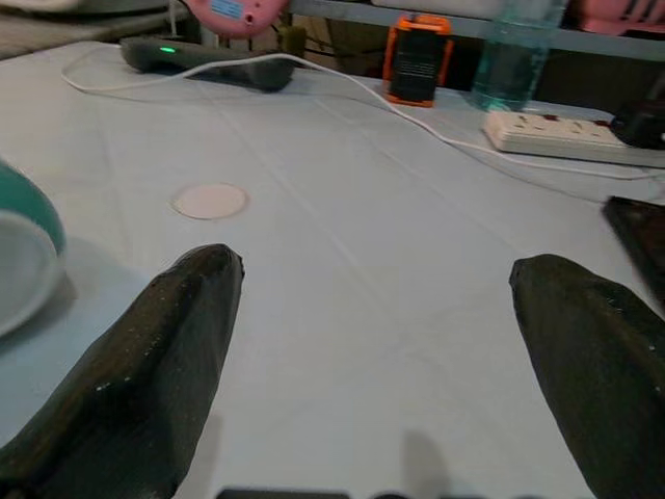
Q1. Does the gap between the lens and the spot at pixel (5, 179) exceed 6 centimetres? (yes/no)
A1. yes

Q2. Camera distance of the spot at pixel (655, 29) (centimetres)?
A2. 49.2 centimetres

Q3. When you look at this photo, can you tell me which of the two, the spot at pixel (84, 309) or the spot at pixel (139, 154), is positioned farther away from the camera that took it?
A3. the spot at pixel (139, 154)

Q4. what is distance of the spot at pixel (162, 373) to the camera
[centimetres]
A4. 6.1 centimetres

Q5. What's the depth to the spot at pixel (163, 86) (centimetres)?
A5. 45.4 centimetres

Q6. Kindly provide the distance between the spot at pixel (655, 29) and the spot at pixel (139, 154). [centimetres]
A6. 59.4 centimetres

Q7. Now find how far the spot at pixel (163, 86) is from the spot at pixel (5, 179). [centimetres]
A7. 35.2 centimetres

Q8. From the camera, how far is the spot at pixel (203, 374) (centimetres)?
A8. 7.6 centimetres

